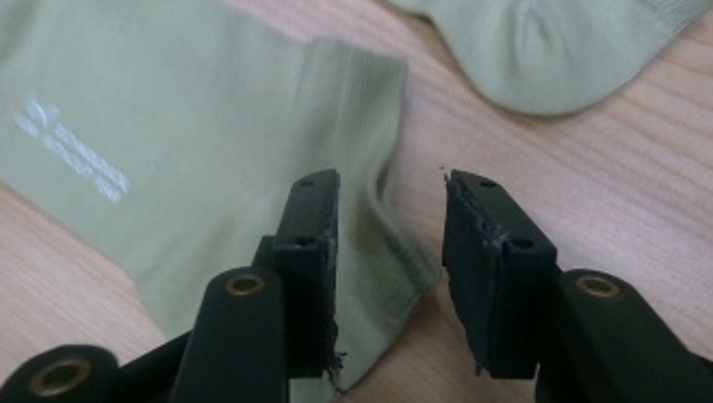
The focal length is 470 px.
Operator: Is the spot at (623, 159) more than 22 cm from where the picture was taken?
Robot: no
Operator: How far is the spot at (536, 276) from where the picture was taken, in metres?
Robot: 0.073 m
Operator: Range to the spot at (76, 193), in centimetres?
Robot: 12.7 cm
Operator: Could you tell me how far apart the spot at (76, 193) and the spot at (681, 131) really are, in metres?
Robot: 0.167 m
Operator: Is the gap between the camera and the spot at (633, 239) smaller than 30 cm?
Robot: yes
